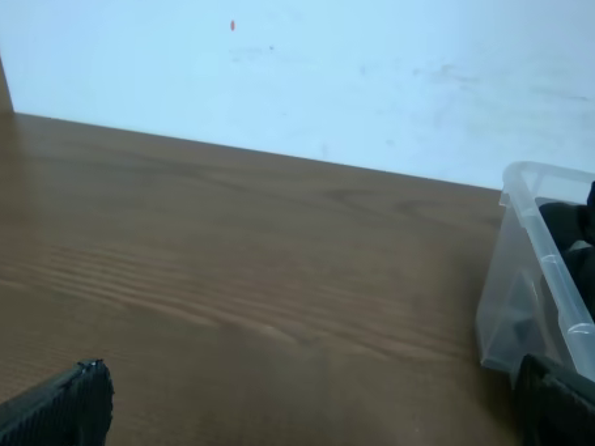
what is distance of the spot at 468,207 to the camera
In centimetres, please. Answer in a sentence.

The spot at 468,207 has a depth from the camera of 54.1 cm.

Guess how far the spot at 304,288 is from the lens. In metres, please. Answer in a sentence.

In this image, the depth of the spot at 304,288 is roughly 0.375 m.

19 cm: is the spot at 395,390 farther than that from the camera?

yes

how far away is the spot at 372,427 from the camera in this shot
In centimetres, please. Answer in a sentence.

From the viewpoint of this photo, the spot at 372,427 is 26.6 cm away.

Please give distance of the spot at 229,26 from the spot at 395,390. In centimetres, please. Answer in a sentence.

In the real scene, the spot at 229,26 and the spot at 395,390 are separated by 47.8 cm, point to point.

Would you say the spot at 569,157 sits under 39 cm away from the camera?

no

